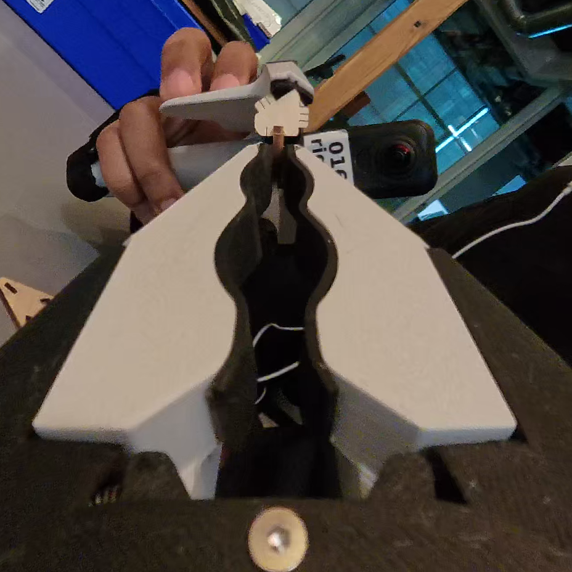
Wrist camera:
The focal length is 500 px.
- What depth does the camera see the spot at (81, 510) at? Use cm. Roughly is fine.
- Roughly 6 centimeters
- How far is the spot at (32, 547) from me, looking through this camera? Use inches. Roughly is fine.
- Roughly 2 inches
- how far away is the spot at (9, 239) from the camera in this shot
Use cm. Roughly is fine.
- Roughly 25 centimeters
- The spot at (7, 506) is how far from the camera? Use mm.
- Roughly 61 millimeters
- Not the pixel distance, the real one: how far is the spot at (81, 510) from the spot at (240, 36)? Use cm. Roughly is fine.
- Roughly 169 centimeters
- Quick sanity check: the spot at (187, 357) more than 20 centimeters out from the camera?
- No
